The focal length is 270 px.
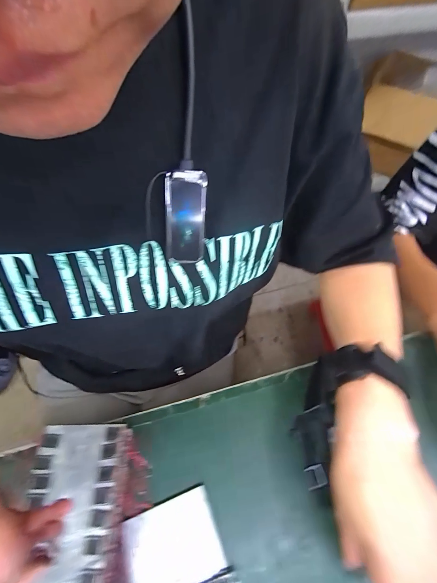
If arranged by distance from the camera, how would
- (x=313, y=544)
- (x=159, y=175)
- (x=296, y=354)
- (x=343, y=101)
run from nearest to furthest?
(x=159, y=175), (x=343, y=101), (x=313, y=544), (x=296, y=354)

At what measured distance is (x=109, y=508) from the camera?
9.33 inches

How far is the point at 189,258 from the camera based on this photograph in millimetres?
204

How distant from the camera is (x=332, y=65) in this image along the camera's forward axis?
191 mm

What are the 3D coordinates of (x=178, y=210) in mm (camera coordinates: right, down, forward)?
(-28, -57, 187)

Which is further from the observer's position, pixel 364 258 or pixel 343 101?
pixel 364 258

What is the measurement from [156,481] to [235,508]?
83 mm

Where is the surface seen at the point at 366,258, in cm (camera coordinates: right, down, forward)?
(15.5, -3.4, 28.0)

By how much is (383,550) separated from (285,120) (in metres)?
0.302

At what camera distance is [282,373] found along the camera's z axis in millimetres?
325

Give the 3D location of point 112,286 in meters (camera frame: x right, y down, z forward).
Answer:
(-0.086, -0.004, 0.214)

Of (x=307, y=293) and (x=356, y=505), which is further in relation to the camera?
(x=307, y=293)

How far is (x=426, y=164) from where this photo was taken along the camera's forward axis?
0.441 meters

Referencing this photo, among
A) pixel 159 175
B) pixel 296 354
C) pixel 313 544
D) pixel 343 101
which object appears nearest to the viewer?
pixel 159 175

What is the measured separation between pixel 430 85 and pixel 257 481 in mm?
1477

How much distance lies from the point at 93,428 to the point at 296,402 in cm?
22.3

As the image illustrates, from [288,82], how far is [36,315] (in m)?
0.248

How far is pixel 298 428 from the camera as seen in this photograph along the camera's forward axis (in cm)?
29.6

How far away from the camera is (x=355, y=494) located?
0.196m

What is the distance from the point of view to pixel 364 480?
194mm

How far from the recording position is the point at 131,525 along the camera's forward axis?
247mm

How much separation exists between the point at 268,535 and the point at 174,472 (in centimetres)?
10.5

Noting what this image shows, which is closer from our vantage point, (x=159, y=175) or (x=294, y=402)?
(x=159, y=175)
